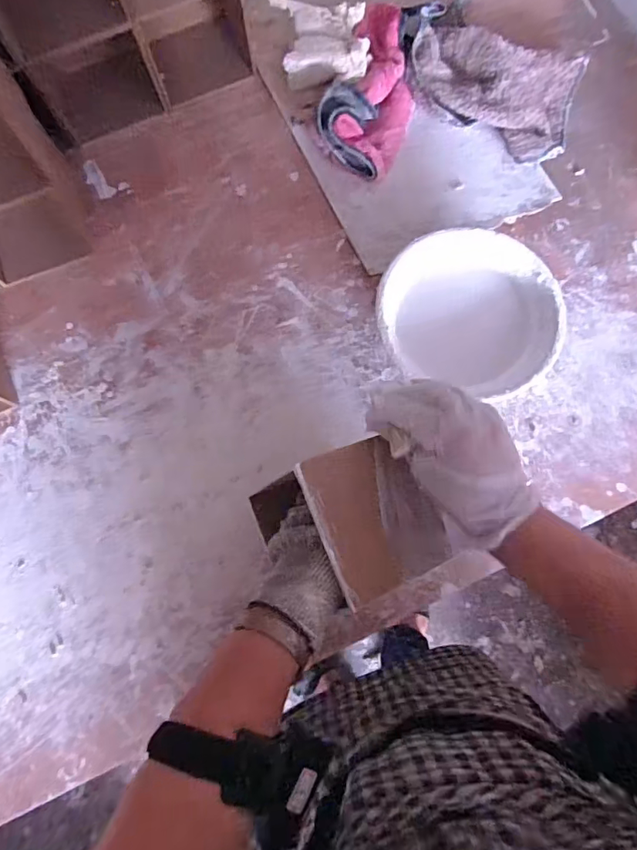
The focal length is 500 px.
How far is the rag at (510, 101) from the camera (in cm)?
55.4
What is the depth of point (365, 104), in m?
0.524
